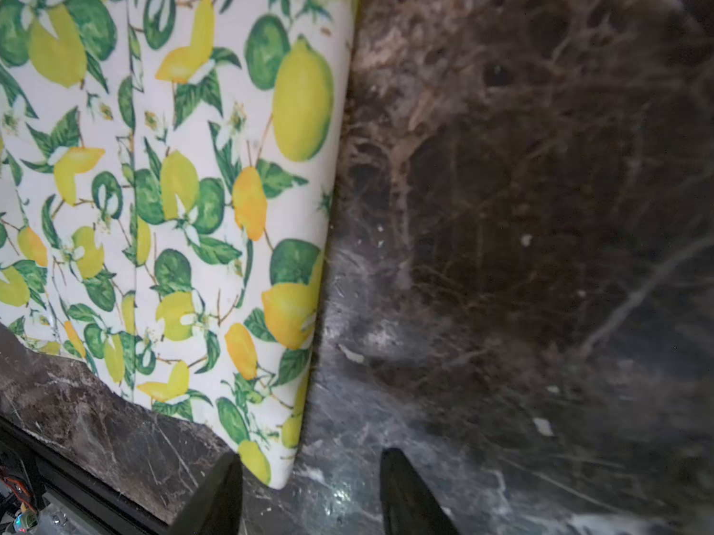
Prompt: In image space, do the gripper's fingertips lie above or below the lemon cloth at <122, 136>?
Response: below

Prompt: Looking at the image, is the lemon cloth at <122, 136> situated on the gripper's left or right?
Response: left

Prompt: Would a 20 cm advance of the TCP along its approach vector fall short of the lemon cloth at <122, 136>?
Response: no

